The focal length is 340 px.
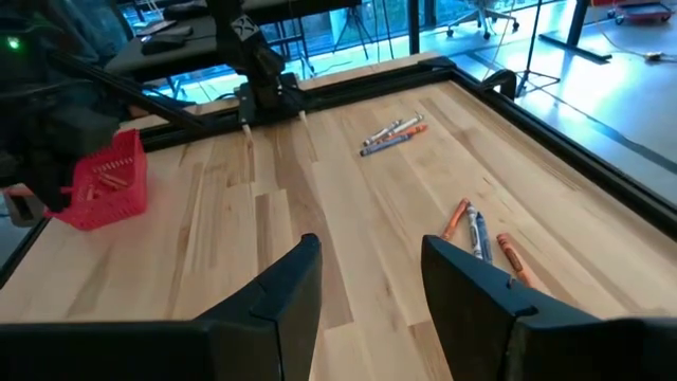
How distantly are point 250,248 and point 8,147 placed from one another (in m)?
0.27

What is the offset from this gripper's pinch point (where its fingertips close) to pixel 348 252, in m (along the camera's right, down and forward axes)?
(-0.007, 0.051, 0.272)

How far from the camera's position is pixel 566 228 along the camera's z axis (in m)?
0.36

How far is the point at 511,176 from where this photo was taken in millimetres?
438

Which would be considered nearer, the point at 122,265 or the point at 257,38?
the point at 122,265

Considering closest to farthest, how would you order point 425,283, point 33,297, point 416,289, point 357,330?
point 425,283 < point 357,330 < point 416,289 < point 33,297

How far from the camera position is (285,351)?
0.06 metres

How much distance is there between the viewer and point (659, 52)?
2.55 meters

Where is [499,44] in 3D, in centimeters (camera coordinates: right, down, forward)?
(141.4, -132.8, 311.4)

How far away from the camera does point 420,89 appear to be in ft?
2.21

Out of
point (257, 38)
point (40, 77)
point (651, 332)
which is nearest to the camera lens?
point (651, 332)

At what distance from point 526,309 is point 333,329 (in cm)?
27.5

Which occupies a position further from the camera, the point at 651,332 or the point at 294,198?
the point at 294,198

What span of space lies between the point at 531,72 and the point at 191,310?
9.822 feet

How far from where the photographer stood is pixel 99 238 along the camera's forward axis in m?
0.46

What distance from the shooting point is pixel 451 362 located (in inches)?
3.31

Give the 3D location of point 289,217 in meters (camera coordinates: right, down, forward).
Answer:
(-0.072, 0.035, 0.440)

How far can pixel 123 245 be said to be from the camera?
1.459 ft

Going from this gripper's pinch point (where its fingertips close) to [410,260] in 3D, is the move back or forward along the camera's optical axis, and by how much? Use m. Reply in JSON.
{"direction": "forward", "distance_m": 0.250}

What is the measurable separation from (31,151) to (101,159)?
0.19m

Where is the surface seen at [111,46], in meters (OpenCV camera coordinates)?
(-0.834, -0.514, 1.209)

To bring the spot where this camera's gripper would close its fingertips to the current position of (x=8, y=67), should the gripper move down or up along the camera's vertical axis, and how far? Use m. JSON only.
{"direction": "up", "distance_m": 0.140}

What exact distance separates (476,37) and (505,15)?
15.00 inches

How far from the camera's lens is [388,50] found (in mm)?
3315

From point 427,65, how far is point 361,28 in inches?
121.34

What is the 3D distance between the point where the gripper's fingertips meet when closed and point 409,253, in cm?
26.9

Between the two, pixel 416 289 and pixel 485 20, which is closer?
pixel 416 289
